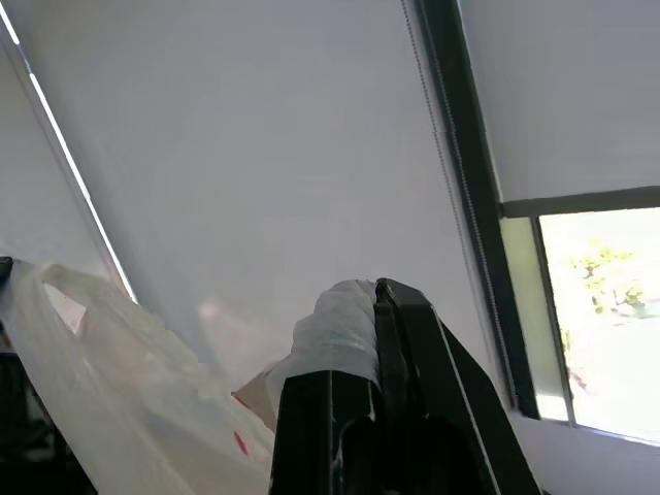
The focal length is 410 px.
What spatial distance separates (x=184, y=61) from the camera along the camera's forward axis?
2.921 ft

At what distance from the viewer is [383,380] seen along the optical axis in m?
0.067

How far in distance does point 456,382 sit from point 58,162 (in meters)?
1.355

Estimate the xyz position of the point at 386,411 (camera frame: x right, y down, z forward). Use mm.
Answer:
(10, 26, 64)

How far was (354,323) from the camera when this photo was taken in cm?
7.6

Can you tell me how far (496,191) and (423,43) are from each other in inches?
11.33

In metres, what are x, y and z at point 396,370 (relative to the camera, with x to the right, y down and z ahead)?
(0.012, 0.020, 0.068)

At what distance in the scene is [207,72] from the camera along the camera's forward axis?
0.875 meters

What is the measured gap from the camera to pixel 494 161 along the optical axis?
0.710 metres

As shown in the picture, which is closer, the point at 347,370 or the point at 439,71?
the point at 347,370

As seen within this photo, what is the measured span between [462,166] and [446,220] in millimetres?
105

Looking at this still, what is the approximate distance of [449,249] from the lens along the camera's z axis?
2.612 ft

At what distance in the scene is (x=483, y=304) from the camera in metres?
0.806

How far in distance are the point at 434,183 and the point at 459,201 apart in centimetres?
5.9

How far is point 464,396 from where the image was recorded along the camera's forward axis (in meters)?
0.062

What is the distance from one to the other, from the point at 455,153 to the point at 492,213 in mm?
130

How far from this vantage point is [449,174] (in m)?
0.750

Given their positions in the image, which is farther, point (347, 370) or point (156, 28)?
point (156, 28)

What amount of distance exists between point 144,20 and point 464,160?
2.470 feet

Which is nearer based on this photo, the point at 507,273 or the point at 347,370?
the point at 347,370

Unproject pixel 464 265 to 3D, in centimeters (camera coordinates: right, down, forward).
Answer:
(27.4, 3.3, 79.8)
